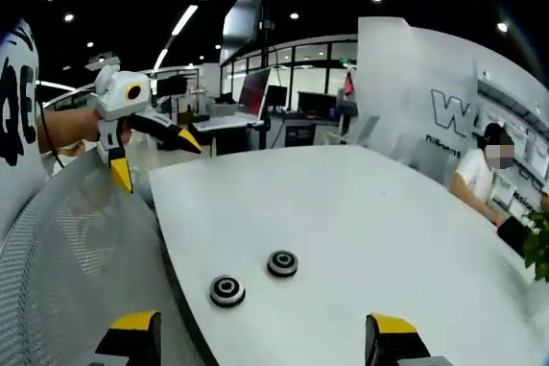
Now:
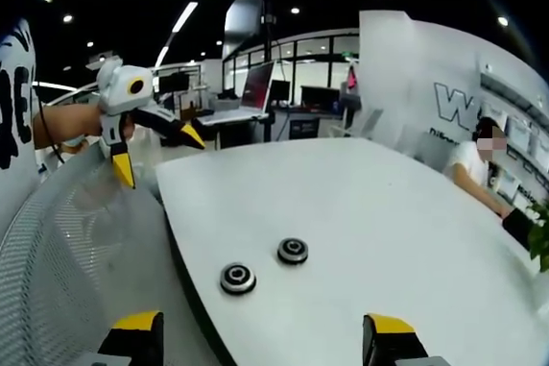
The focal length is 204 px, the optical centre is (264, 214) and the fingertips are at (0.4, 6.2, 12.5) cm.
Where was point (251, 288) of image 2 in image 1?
[241, 300]
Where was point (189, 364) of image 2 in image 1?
out of view
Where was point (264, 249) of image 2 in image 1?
[254, 260]
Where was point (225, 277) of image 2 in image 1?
[214, 289]
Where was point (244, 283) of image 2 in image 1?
[233, 296]
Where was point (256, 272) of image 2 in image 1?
[245, 284]
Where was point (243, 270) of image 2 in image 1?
[232, 282]
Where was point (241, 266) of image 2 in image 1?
[230, 279]
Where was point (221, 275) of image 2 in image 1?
[210, 287]
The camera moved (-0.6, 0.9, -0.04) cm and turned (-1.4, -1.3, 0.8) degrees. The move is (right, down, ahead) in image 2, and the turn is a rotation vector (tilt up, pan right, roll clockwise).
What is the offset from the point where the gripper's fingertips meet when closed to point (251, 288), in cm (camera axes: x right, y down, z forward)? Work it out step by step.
In image 1: (241, 300)
Lens distortion: small
Corrected for the turn = (241, 300) rotated by (1.4, 1.3, -0.8) degrees = (247, 294)
Shift in y = 294 - 288 = 6 px, too small to triangulate
Depth ≈ 22.7 cm
Right of the camera ≈ -1.4 cm
Down from the camera ≈ 8.6 cm
From the fingertips = (right, down, depth) - fingertips = (-1.4, 8.6, 22.7) - (0.4, 6.2, 12.5) = (-1.8, 2.4, 10.2) cm
Would closing now pinch that exact spot? no
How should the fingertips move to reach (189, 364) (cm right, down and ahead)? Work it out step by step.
In image 1: out of view, so can't triangulate
Depth ≈ 13.2 cm
Right of the camera ≈ -6.4 cm
Down from the camera ≈ 12.9 cm
From the fingertips = (right, down, depth) - fingertips = (-6.4, 12.9, 13.2) - (0.4, 6.2, 12.5) = (-6.8, 6.7, 0.7) cm
Would closing now pinch that exact spot? no
